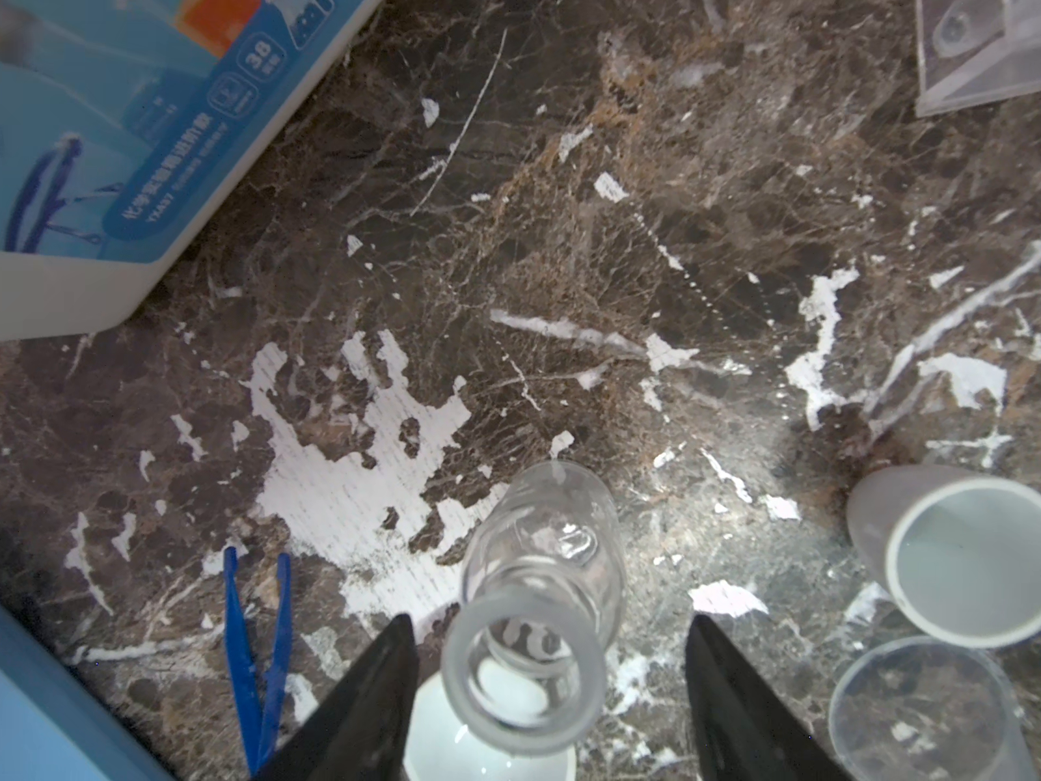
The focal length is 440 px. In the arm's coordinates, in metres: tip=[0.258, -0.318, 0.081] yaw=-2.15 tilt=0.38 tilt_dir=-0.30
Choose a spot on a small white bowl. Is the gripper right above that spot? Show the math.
Small white bowl: pixel (444, 755)
Going straight down, the gripper lands at: (565, 513)
Gap right in the picture ≈ -0.045 m
Gap up in the picture ≈ -0.084 m
Picture right, in the arm's axes = (cos(yaw), sin(yaw)) = (cos(-2.15), sin(-2.15)) = (-0.547, -0.837)
Picture up, in the arm's axes = (-sin(yaw), cos(yaw)) = (0.837, -0.547)
Move = gap right × picture right + gap up × picture up = -0.045 × (-0.547, -0.837) + (-0.084) × (0.837, -0.547) = (-0.046, 0.084) m
New position = tip + move = (0.258, -0.318) + (-0.046, 0.084) = (0.212, -0.234) m
Length of the move = √((-0.046)² + 0.084²) = 0.096 m
Lined up (within 0.02 m)? 0.096 ≥ 0.02, so no
